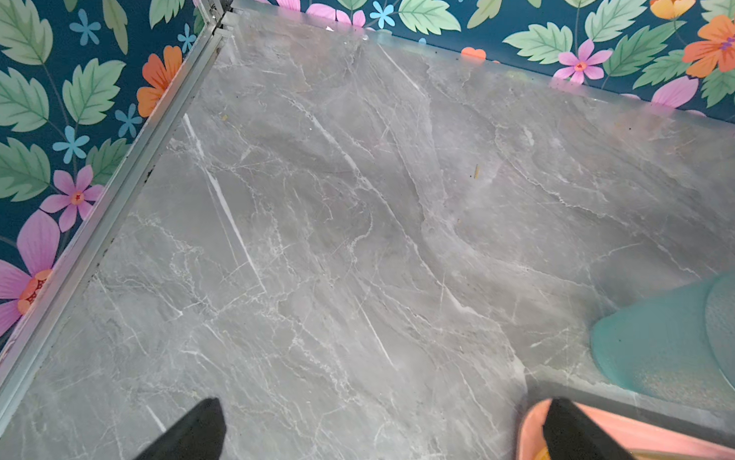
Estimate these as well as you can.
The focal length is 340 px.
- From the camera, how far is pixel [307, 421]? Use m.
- About 0.271 m from the camera.
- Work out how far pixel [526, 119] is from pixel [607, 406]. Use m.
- They're about 0.282 m apart.
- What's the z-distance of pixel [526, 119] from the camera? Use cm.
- The camera is 38.1 cm from pixel [526, 119].
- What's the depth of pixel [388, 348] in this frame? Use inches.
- Looks like 11.4 in.
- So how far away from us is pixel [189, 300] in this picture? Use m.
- Its depth is about 0.304 m.
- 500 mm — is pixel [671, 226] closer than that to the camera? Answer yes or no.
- yes
